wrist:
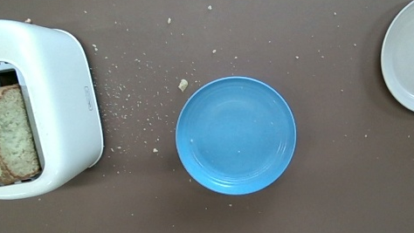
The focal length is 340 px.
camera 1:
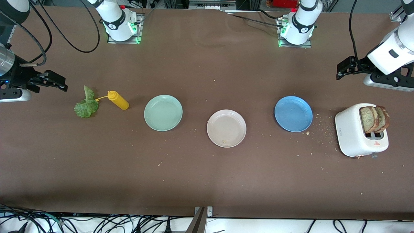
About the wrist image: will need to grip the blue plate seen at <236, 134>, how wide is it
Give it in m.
0.199 m

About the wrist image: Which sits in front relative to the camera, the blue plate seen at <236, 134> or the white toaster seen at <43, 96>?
The white toaster

